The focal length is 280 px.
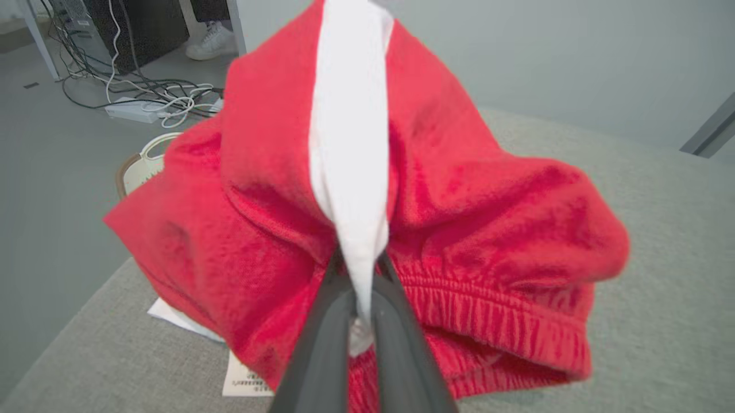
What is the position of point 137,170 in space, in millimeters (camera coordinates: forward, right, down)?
(587, -492, -105)

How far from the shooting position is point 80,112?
38.94 inches

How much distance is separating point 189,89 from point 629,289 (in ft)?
4.615

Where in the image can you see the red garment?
(470,229)

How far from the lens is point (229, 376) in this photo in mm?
130

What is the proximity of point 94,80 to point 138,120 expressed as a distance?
0.497 meters

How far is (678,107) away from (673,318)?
0.587m

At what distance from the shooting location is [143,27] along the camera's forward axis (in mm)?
1218

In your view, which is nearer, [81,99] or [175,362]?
[175,362]

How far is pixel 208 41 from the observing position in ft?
4.259

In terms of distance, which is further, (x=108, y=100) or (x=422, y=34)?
(x=108, y=100)

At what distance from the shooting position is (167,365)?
5.27 inches

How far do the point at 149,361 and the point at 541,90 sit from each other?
0.687 metres

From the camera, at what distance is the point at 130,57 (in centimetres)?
118.5

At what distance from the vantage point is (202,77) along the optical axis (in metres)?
1.204

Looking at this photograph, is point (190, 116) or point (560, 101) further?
point (190, 116)

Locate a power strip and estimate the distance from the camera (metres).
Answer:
[131,105], 0.992 metres

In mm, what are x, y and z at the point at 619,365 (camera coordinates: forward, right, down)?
(130, 121, 71)

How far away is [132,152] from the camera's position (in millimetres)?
849
